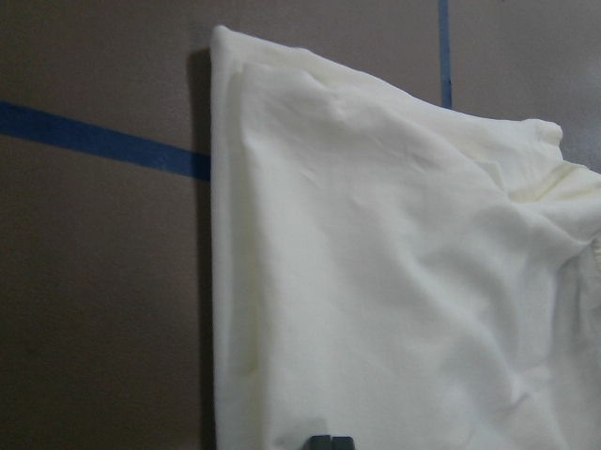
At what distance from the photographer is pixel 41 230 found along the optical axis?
5.12 inches

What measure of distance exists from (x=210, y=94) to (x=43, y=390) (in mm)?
116

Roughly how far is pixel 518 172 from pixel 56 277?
25.8cm

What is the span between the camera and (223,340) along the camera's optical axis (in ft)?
0.516

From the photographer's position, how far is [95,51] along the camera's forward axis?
147 mm

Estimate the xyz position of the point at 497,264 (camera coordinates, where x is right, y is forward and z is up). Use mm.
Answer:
(106, 235, -20)

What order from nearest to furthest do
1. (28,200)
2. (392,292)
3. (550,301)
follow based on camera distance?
1. (28,200)
2. (392,292)
3. (550,301)

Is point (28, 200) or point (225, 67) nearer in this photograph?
point (28, 200)

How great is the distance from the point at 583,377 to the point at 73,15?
13.49 inches

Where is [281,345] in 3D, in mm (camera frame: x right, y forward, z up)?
(-7, 162, -44)

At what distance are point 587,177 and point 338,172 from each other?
0.211 metres

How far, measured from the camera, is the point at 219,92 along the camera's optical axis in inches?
6.65

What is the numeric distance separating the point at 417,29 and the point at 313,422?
22.0cm

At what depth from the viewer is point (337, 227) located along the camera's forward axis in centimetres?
18.8

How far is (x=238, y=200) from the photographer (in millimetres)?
166

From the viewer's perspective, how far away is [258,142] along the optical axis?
17.2 centimetres

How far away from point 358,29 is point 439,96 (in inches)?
2.64

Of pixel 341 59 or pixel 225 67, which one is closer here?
pixel 225 67

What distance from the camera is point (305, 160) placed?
7.27 inches

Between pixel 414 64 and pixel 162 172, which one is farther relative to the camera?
pixel 414 64

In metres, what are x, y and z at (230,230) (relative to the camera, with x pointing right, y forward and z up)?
(-0.026, 0.164, -0.001)

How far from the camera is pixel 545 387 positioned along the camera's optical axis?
26.5cm

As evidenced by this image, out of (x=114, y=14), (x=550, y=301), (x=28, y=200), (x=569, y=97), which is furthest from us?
(x=569, y=97)
